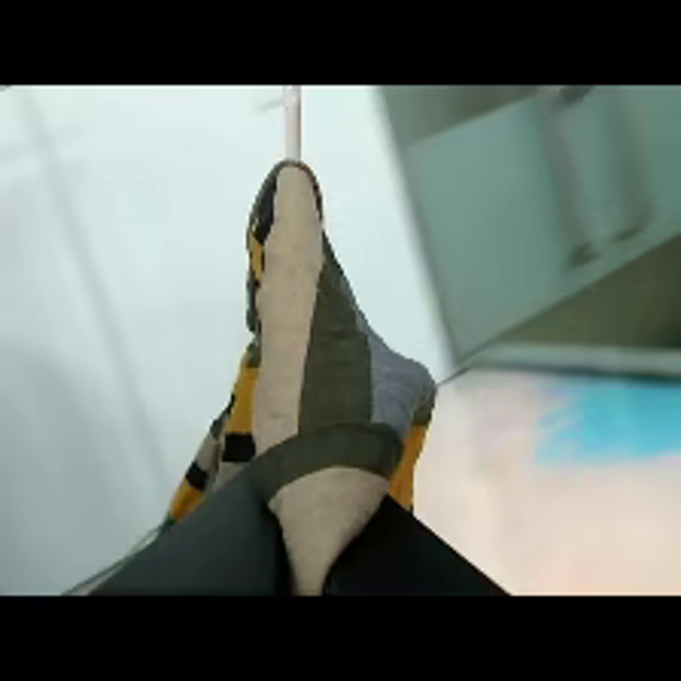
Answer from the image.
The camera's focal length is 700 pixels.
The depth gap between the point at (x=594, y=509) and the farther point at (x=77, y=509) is 34.5 centimetres.
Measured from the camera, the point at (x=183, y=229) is 104.0 centimetres away.
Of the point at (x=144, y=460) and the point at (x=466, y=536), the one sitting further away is the point at (x=144, y=460).
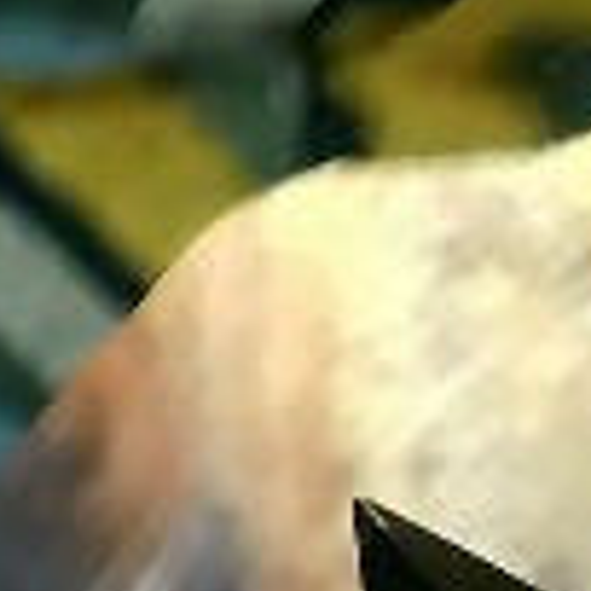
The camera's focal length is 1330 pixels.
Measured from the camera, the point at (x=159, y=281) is 24.6 centimetres away.
